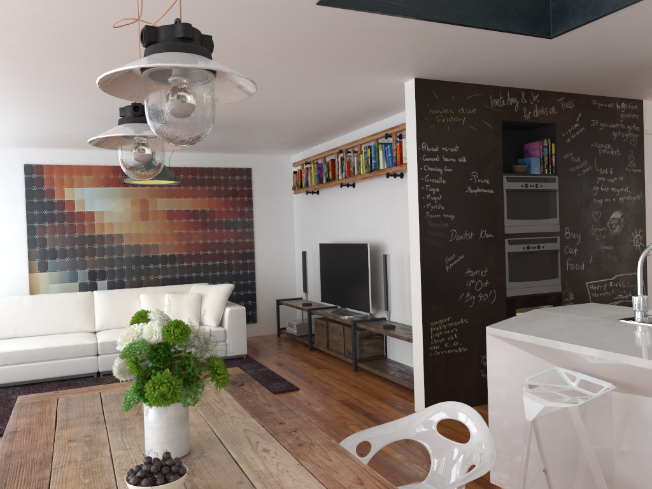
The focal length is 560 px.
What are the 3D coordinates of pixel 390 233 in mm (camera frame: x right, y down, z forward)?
(643, -104, 5614)

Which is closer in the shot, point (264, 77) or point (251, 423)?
point (251, 423)

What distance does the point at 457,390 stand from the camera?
432 centimetres

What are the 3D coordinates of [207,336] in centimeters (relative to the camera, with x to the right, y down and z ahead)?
(-36, 28, 172)

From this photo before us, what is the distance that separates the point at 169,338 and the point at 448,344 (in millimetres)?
3058

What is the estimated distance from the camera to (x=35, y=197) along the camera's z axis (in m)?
6.69

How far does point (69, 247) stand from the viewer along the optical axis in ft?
22.4

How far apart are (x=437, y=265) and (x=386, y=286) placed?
102 cm

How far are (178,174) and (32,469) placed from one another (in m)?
6.05

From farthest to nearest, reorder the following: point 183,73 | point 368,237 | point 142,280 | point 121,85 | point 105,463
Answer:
point 142,280
point 368,237
point 105,463
point 121,85
point 183,73

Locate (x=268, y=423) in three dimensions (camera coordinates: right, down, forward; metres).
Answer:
(-0.20, 0.62, 1.95)

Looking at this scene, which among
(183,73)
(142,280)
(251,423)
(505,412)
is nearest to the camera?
(183,73)

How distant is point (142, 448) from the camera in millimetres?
1755

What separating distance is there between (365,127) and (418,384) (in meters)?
2.90

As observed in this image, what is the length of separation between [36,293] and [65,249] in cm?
60

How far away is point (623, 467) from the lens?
235 centimetres

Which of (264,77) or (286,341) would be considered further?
(286,341)

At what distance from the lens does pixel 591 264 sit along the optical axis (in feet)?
16.1

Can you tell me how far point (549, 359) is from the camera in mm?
2612

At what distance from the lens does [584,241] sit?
487 centimetres

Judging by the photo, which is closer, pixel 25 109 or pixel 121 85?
pixel 121 85

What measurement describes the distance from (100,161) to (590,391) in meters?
6.23

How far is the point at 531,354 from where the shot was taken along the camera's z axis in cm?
271
